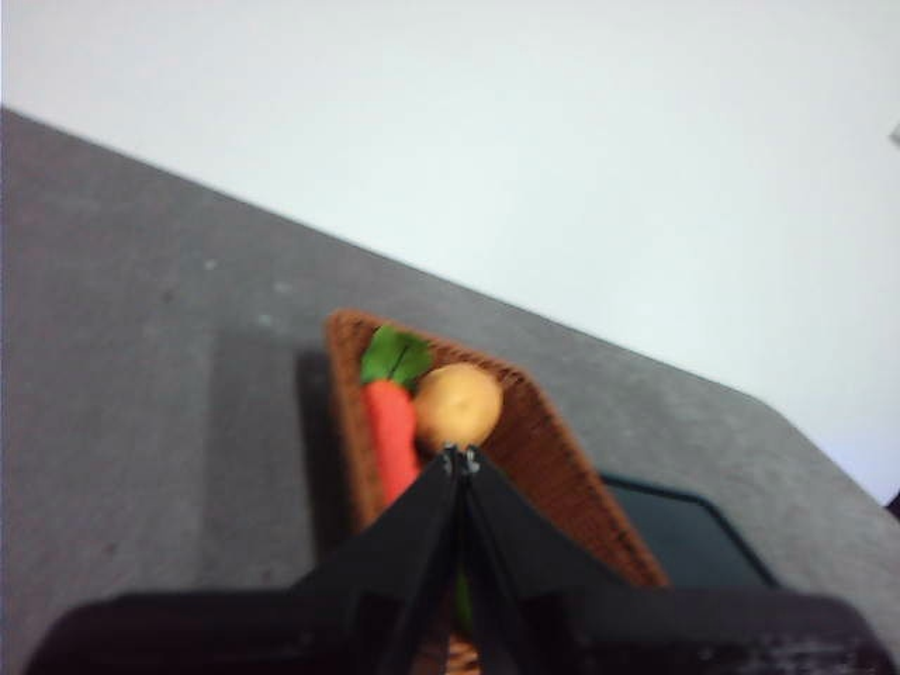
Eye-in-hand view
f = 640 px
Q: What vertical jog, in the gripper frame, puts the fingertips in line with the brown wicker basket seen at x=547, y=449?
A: For the arm to point straight at the brown wicker basket seen at x=547, y=449, its up/down shift in gripper coordinates is 0.18 m down.
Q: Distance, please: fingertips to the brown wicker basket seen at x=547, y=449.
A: About 0.36 m from the brown wicker basket seen at x=547, y=449.
